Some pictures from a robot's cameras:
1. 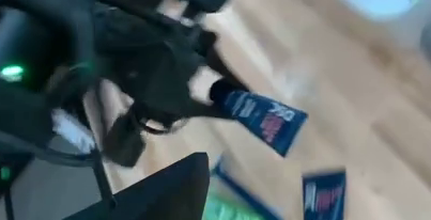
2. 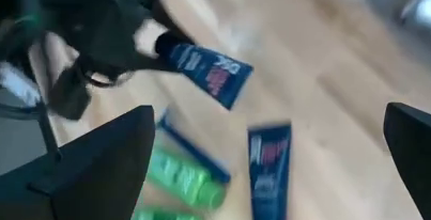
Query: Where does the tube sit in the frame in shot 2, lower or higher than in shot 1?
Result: Higher
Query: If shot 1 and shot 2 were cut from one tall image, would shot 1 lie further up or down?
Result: Up
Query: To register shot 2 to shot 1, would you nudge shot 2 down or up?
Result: Down
